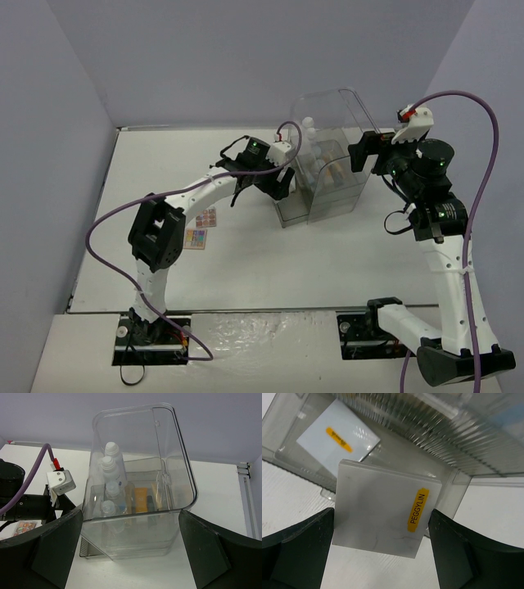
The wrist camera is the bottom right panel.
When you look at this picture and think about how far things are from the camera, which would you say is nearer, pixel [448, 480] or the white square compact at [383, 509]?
The white square compact at [383, 509]
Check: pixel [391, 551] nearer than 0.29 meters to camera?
Yes
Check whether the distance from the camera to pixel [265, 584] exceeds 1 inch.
Yes
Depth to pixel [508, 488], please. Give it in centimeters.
28 centimeters
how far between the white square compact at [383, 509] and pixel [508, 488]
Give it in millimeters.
246 millimeters
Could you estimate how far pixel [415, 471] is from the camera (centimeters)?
26 centimeters
